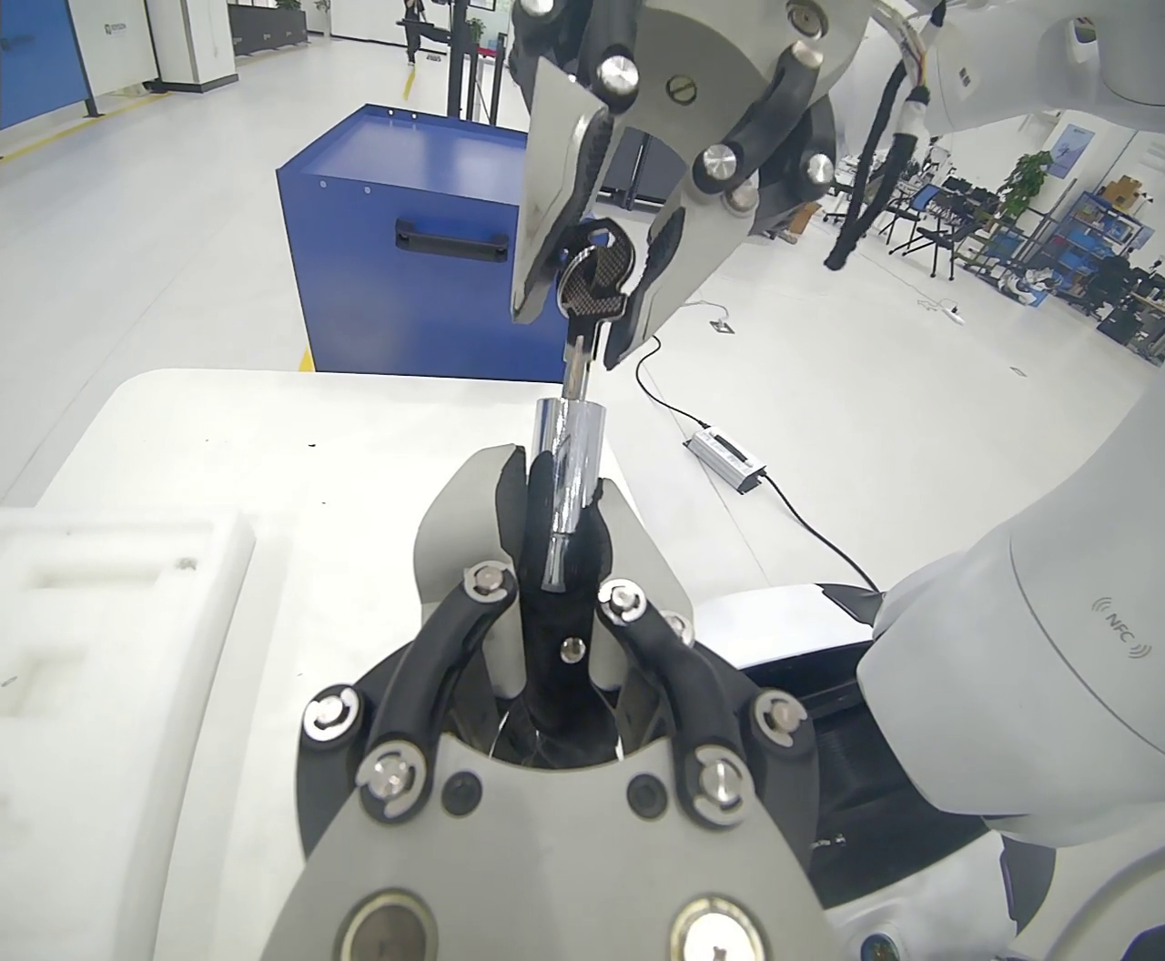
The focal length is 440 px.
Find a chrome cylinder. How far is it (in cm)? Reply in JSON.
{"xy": [568, 429], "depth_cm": 11.4}
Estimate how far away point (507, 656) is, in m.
0.092
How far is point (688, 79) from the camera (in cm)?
10.8
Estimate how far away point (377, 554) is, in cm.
40.8
